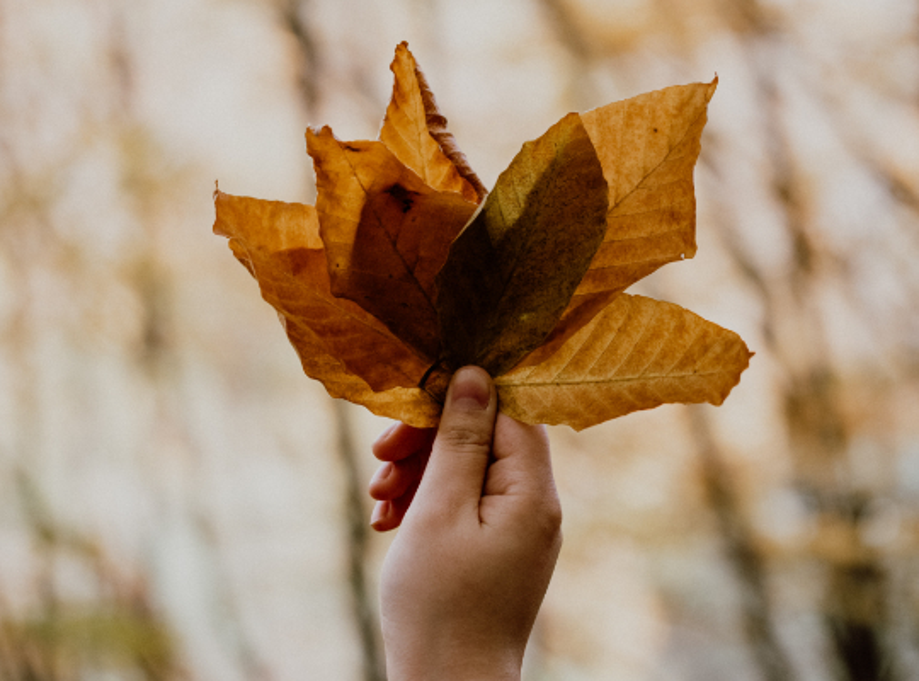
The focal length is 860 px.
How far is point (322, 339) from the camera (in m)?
0.38
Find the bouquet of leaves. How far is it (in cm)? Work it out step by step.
Position in the image: (496, 263)
Edge pixels: (215, 232), (695, 252)
Span in pixels = √((695 − 215)² + (252 − 232)²) = 480 px
True span ≈ 21.0 cm
Depth = focal length × true span ÷ span in pixels = 860 × 21.0 ÷ 480 = 37.6 cm
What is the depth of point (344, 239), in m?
0.37
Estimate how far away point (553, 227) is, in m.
0.36
